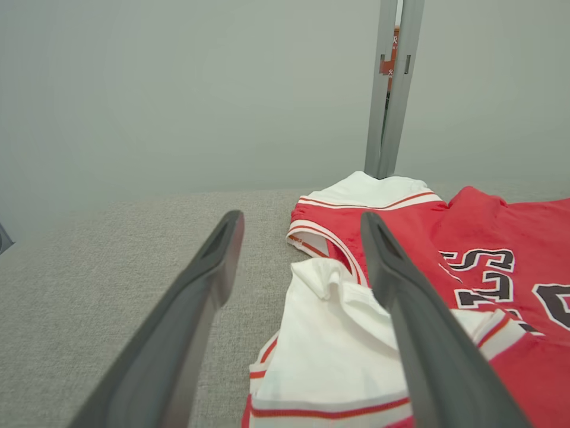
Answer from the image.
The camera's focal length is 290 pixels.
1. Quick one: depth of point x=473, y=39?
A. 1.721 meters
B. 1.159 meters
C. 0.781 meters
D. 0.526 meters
D. 0.526 meters
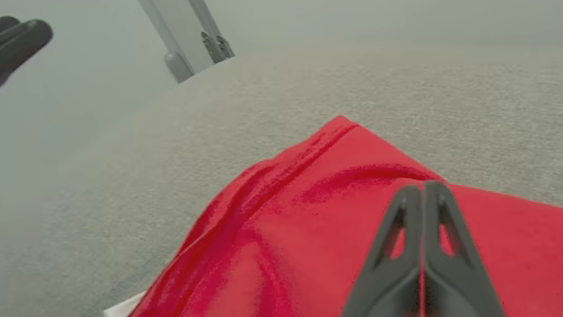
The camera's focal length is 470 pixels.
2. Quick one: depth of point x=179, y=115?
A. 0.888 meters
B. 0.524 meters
B. 0.524 meters
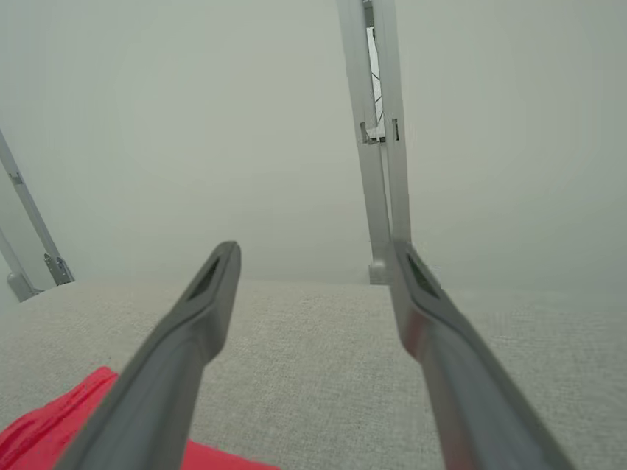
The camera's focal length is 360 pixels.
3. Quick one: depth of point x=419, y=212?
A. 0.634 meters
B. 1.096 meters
A. 0.634 meters
